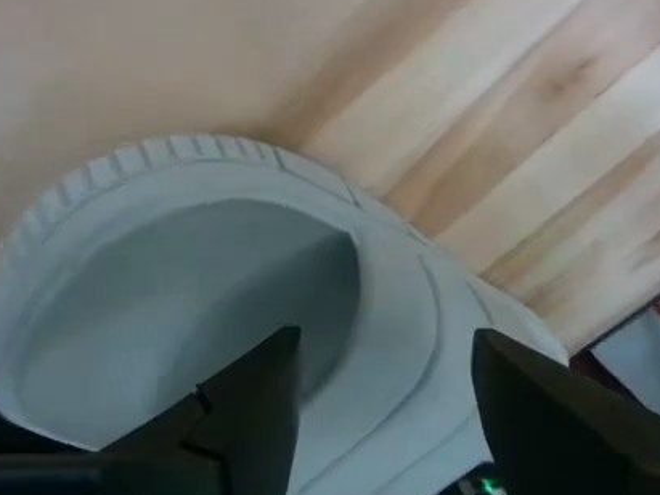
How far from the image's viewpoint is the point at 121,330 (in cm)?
11.8

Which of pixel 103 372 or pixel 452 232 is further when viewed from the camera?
pixel 452 232

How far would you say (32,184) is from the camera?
108mm

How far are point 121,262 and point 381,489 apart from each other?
4.24 inches

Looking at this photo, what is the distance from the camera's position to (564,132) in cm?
17.7

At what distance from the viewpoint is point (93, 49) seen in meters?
0.095

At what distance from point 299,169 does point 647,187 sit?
19.1 cm

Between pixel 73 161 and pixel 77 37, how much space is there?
0.087 ft

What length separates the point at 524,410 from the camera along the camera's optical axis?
0.263 feet

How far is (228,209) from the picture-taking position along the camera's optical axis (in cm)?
11.3

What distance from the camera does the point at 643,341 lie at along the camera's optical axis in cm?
66.6

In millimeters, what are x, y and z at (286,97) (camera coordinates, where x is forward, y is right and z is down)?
(119, -10, -34)

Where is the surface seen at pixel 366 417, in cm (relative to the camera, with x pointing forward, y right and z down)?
(13.9, 1.0, 4.6)

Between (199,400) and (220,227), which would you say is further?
(220,227)

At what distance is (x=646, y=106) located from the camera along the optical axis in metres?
0.186

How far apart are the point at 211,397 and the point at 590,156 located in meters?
0.177

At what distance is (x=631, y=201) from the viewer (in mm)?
240

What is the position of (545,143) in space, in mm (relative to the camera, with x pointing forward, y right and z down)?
(177, 74, -35)

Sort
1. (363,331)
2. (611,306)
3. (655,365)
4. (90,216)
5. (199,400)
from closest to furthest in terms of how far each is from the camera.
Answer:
(199,400)
(90,216)
(363,331)
(611,306)
(655,365)

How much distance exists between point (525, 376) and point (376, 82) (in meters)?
0.079

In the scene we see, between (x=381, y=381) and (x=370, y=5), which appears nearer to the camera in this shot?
(x=370, y=5)

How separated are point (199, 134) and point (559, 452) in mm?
93

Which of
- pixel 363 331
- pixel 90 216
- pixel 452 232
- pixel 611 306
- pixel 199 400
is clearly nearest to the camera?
pixel 199 400
